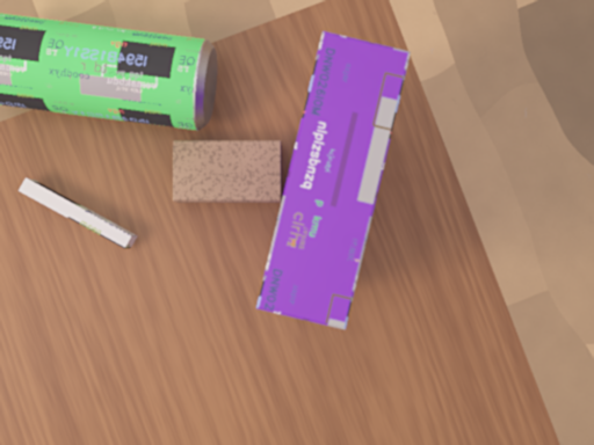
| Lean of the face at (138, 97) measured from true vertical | 52° |
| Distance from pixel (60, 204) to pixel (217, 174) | 9.8 cm |
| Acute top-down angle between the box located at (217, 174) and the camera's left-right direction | 0° |
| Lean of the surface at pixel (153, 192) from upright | 90° |
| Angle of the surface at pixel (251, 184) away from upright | 90° |
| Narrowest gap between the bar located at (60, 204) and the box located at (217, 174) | 3.3 cm |
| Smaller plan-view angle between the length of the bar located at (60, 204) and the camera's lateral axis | 29° |
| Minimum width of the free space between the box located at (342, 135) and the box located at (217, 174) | 0.6 cm |
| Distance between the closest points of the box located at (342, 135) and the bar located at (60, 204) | 8.9 cm |
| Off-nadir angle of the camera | 2° |
